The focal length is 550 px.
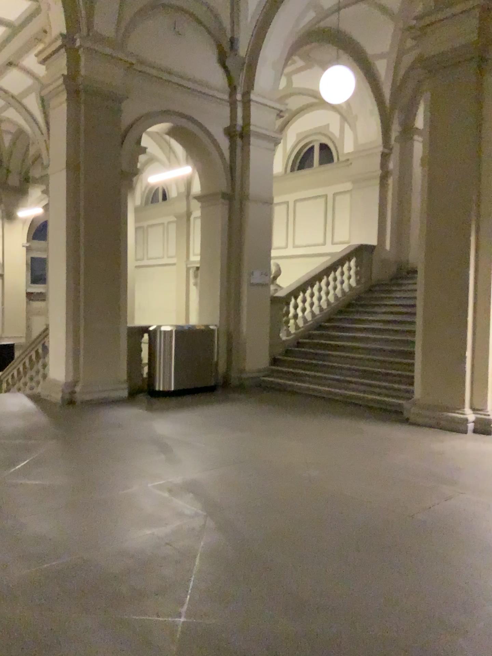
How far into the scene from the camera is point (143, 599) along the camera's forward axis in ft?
8.24

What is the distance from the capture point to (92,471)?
170 inches

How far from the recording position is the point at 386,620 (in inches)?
94.4

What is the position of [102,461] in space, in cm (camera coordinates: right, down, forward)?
(-119, 117, 457)

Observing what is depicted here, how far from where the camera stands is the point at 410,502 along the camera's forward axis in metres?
3.79

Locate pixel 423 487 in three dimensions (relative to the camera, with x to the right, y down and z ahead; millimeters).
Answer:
(1332, 1244, 4098)

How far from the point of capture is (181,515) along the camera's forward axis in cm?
349

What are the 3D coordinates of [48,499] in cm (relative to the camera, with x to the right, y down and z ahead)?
(-133, 121, 371)

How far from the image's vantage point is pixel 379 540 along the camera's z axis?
3.18 m

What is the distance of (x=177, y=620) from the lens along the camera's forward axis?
2361 millimetres

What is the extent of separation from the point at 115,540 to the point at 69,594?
58 cm

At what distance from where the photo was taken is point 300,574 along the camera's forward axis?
9.06ft

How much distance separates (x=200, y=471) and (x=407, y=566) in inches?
75.8

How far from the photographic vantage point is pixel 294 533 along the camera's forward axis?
3258mm
